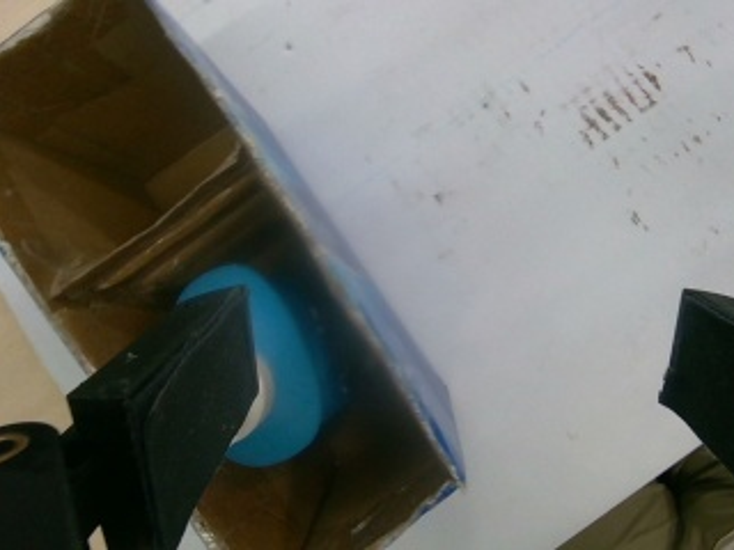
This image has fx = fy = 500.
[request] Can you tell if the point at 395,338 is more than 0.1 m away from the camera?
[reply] yes
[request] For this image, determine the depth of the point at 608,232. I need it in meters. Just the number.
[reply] 0.349
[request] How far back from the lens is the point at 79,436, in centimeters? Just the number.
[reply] 6.4
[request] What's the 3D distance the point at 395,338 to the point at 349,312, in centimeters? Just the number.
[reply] 7.4
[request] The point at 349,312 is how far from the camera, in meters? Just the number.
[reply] 0.193
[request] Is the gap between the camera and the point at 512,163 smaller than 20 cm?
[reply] no
